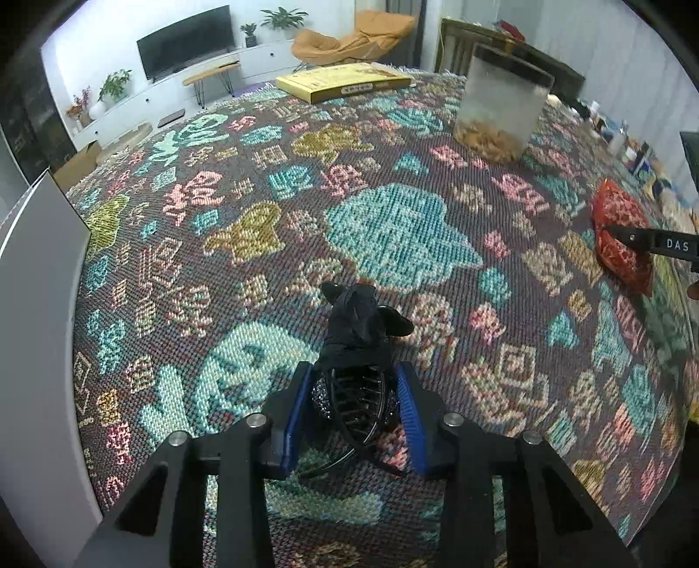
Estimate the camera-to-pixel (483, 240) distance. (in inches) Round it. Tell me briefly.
Maybe 7 inches.

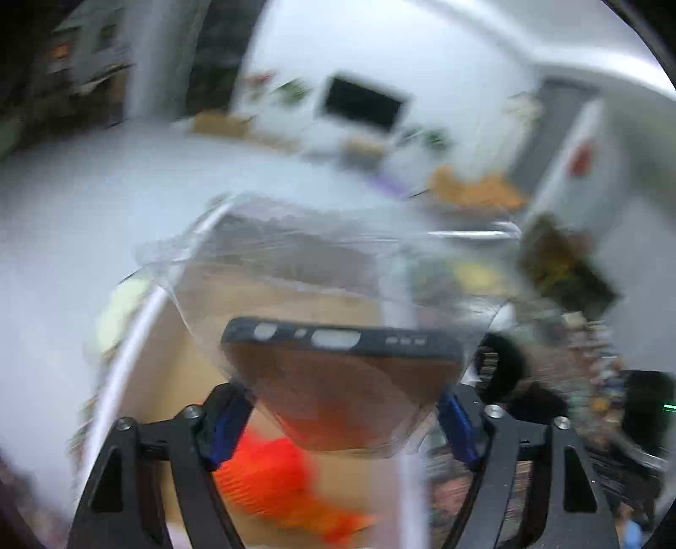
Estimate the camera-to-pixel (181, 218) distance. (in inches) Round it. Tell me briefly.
Maybe 52 inches.

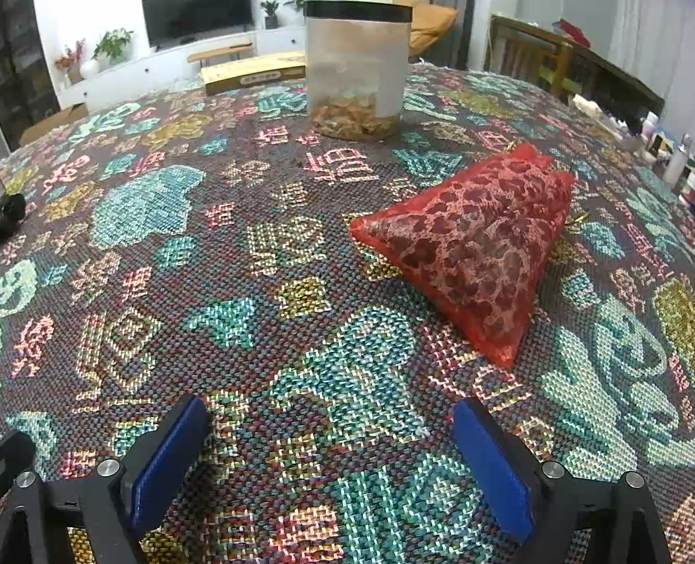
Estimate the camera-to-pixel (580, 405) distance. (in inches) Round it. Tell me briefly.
Maybe 4 inches.

